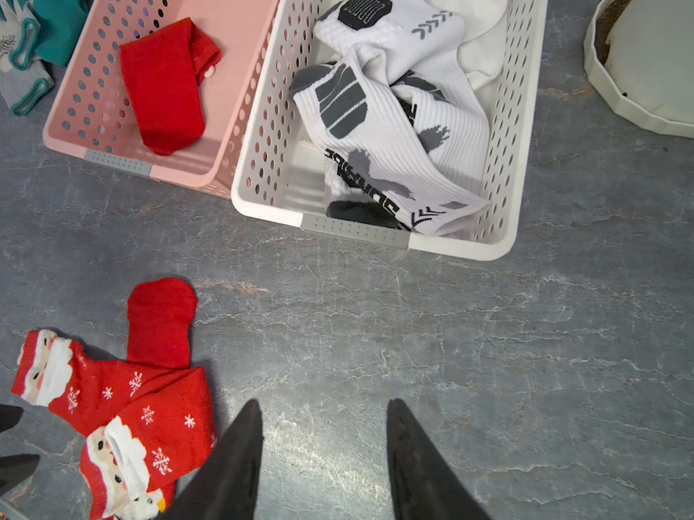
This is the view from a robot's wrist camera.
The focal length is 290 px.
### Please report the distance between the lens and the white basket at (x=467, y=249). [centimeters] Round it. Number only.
20

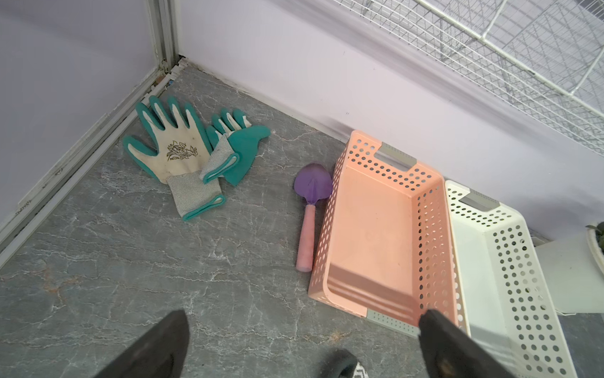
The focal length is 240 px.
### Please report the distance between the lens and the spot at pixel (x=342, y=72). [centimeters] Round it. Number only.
48

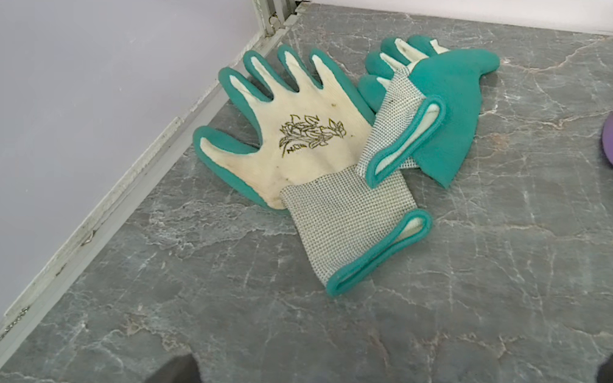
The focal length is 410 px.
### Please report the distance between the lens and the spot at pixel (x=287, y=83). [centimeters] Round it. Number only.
35

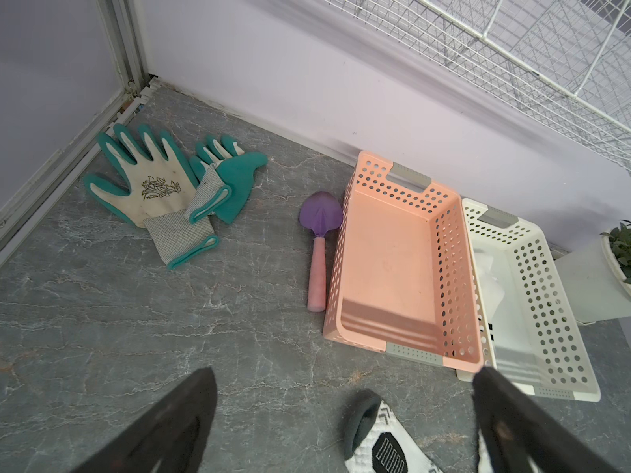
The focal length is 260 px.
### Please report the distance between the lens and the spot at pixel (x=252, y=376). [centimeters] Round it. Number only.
33

